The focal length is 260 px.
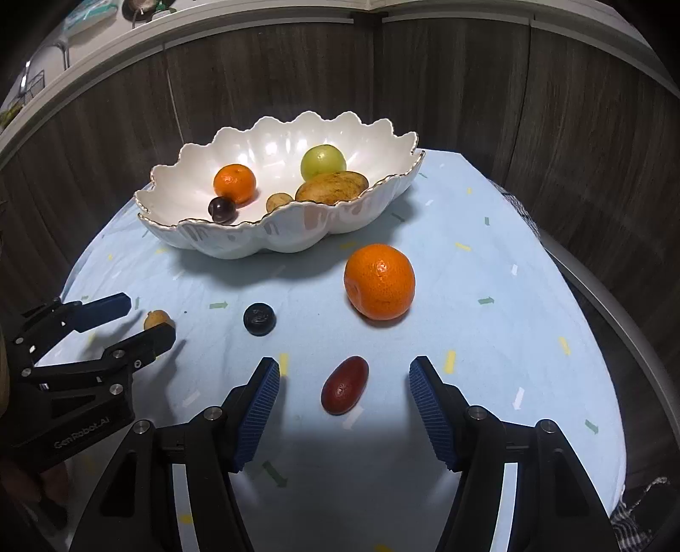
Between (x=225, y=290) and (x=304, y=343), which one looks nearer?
(x=304, y=343)

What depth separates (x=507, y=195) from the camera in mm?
281

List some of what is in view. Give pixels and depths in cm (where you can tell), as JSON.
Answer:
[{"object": "red fruit", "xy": [344, 384], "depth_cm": 12.2}, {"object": "small brown fruit", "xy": [157, 319]}, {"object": "dark blue fruit", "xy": [259, 319], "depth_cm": 15.7}, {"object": "white scalloped bowl", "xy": [238, 244], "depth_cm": 15.4}]

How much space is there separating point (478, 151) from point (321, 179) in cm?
31.4

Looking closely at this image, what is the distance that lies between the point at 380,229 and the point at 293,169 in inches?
6.48

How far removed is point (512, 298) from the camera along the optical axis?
165mm

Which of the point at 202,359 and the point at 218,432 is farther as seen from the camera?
the point at 202,359

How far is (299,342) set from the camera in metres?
0.15

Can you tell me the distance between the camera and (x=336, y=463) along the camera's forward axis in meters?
0.11

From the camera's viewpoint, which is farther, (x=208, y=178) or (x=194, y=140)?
(x=194, y=140)

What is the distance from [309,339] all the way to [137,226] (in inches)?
11.53

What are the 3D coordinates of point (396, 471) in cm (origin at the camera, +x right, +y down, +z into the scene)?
(2.5, 8.6, 10.2)

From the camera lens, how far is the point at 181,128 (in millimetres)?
361

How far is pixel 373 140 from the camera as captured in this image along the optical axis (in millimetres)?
273

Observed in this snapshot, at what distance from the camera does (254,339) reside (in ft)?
0.51

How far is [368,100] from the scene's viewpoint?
507mm

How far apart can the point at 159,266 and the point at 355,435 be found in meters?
0.23

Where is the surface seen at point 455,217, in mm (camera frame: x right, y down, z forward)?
(111, -74, 235)
